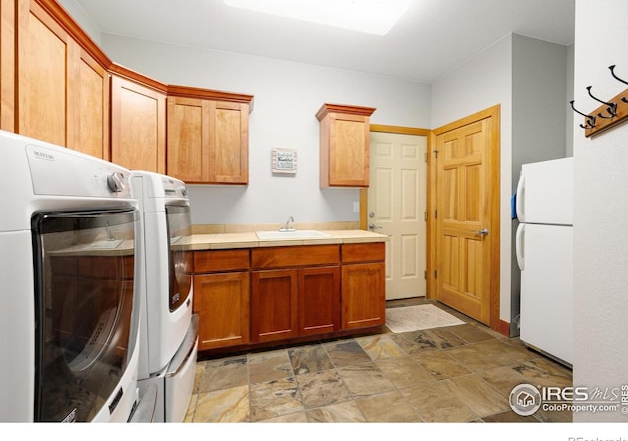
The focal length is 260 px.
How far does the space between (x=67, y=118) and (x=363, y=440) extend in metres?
1.93

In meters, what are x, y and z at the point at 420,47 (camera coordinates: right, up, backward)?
(1.06, 1.72, -2.59)

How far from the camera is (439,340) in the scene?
7.62 feet

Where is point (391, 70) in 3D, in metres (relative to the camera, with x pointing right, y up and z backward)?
(0.89, 1.73, -2.99)

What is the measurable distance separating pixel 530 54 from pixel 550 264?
6.35 feet

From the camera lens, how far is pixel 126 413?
0.82m

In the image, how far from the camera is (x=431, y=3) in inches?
79.6

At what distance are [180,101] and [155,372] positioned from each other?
2.06m

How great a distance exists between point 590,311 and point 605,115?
759 millimetres

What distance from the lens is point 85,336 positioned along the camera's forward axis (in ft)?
2.08

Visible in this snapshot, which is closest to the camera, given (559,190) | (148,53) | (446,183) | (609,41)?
(609,41)

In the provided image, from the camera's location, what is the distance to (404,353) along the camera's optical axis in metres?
2.12

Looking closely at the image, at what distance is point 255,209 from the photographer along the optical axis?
8.97 ft

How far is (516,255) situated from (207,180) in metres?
2.84

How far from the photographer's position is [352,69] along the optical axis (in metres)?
2.97

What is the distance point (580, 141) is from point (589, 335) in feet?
2.63

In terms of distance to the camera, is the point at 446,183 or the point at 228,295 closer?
the point at 228,295

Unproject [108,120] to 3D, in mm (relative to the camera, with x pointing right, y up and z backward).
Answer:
(-1478, 720, -1849)

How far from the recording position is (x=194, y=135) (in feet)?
7.43

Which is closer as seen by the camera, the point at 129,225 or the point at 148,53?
the point at 129,225

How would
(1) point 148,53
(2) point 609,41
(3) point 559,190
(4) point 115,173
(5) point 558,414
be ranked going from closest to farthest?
(4) point 115,173 < (2) point 609,41 < (5) point 558,414 < (3) point 559,190 < (1) point 148,53

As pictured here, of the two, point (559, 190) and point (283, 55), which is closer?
point (559, 190)

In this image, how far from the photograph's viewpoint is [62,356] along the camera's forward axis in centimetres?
55
